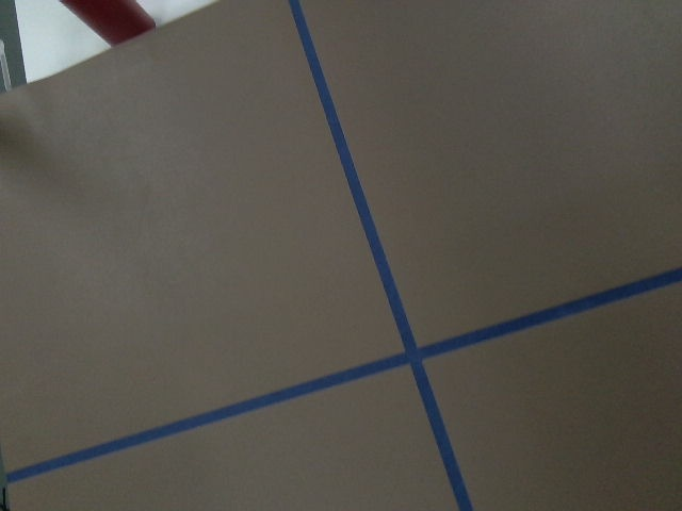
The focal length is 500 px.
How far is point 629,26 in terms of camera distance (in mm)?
407

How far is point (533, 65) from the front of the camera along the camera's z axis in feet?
1.369

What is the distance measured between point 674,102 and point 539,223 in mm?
142

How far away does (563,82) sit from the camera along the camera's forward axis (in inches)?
16.13

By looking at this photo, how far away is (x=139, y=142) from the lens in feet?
1.576

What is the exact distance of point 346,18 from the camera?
1.513 ft

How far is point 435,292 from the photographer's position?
40.0cm

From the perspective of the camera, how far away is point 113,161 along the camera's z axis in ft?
1.582

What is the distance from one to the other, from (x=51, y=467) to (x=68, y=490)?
0.088 feet

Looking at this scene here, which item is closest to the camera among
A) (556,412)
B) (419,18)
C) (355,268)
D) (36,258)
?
(556,412)

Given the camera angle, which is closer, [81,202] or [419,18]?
[419,18]

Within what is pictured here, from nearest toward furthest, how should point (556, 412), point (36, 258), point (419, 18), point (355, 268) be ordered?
1. point (556, 412)
2. point (355, 268)
3. point (419, 18)
4. point (36, 258)

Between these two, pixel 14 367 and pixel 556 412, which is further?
pixel 14 367

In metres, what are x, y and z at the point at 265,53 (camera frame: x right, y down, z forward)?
(-0.072, -0.195, 0.471)

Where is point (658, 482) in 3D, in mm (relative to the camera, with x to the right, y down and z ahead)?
(222, 158, 346)

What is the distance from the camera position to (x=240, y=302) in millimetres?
431

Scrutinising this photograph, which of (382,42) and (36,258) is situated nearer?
(382,42)

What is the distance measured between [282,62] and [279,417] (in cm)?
32.1

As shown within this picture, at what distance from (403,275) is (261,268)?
12.3cm

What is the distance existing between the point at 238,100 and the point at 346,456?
33.1 cm

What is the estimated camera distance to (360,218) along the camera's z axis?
42.3 centimetres

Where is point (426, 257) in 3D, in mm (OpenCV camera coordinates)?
(70, -1, 406)

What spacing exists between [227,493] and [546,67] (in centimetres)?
44.1
